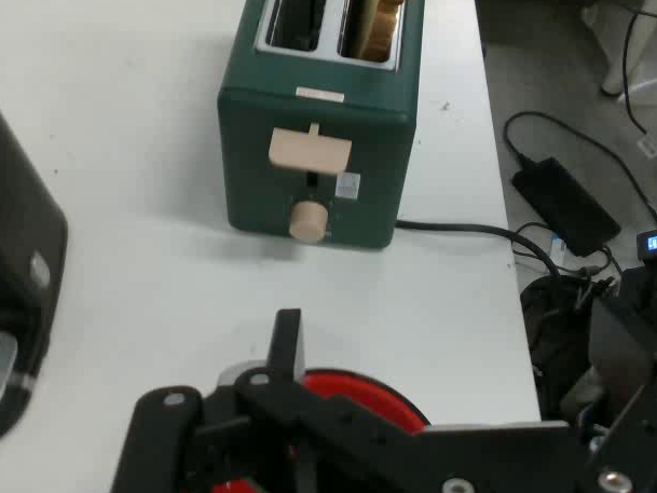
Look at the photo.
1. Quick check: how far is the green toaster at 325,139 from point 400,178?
69 mm
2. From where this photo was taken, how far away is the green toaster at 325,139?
403 mm
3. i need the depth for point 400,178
445 mm
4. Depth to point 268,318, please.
494 mm
